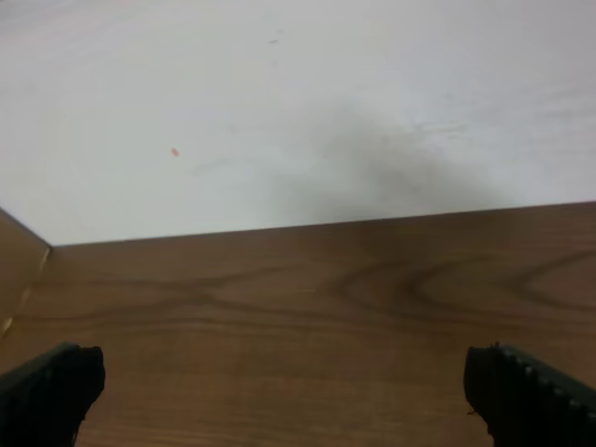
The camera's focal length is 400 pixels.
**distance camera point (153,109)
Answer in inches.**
about 17.0 inches

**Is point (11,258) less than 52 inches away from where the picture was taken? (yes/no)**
yes

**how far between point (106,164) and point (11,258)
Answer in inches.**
about 10.9 inches

